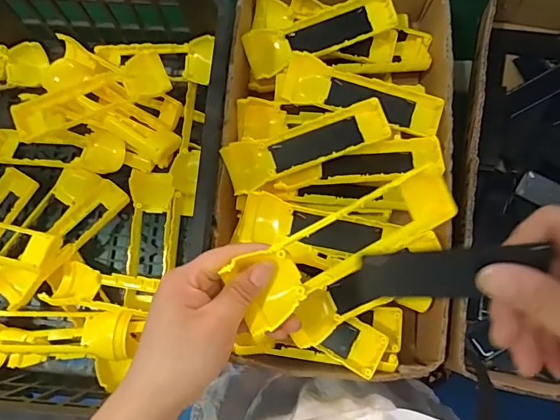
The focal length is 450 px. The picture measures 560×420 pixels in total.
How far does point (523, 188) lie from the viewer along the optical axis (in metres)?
0.51

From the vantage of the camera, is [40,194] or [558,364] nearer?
[558,364]

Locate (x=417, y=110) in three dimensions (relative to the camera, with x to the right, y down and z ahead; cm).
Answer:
(14.6, -10.6, 48.3)

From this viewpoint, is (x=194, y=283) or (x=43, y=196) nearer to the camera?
(x=194, y=283)

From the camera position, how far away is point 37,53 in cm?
55.5

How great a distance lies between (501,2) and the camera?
533 millimetres

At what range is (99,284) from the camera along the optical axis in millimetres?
485

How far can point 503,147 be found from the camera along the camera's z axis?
52.3cm

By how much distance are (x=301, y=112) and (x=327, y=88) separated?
0.123ft

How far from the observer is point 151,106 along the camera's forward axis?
54.2cm

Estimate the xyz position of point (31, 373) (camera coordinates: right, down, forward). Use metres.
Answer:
(-0.261, 0.172, 0.478)

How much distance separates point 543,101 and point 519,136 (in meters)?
0.05

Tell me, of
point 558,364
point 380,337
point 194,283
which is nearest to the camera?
point 558,364

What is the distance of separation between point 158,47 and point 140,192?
166 mm

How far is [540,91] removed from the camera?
0.52 metres

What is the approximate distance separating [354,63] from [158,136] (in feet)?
0.76

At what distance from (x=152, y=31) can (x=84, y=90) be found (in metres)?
0.11

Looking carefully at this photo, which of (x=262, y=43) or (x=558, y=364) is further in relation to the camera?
(x=262, y=43)

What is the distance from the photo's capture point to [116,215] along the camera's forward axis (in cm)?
52.8

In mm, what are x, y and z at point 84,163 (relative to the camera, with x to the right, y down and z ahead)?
(-222, -53, 514)

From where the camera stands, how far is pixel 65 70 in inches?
20.81

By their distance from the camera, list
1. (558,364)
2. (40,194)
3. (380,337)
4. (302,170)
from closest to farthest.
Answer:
(558,364) → (380,337) → (302,170) → (40,194)

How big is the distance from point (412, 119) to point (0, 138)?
0.48 meters
